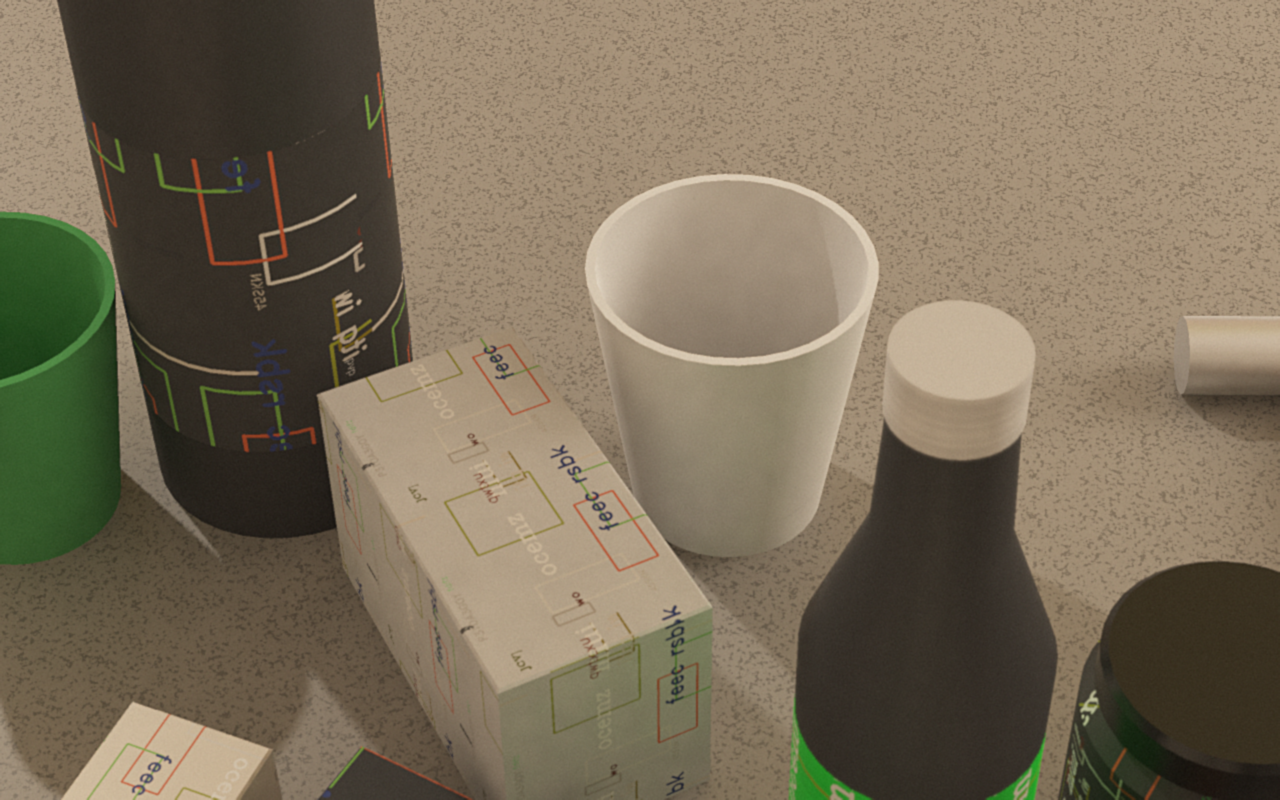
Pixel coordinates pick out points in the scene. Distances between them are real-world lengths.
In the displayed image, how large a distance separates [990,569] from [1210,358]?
0.304m

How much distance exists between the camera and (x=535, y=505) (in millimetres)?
655

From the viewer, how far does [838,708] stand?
523 mm

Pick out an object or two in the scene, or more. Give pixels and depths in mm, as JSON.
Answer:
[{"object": "bottle", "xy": [933, 588], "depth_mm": 501}]

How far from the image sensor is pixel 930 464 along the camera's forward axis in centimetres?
47.9

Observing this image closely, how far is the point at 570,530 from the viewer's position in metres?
0.647

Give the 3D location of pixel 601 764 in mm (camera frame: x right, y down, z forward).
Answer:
(-11, 102, 649)

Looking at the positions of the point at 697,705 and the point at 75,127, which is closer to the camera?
the point at 697,705

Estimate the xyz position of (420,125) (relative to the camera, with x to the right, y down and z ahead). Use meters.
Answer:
(-0.086, -0.108, 0.911)

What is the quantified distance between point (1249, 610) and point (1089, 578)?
0.481 ft

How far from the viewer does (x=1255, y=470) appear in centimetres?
77.0

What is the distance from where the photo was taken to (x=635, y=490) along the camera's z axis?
2.461ft

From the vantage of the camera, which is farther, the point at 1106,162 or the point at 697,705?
the point at 1106,162

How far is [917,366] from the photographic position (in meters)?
0.470

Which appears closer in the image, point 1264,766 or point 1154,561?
point 1264,766

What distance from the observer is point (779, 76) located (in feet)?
3.058

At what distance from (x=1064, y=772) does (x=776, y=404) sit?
0.456ft

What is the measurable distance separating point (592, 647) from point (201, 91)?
0.184 metres
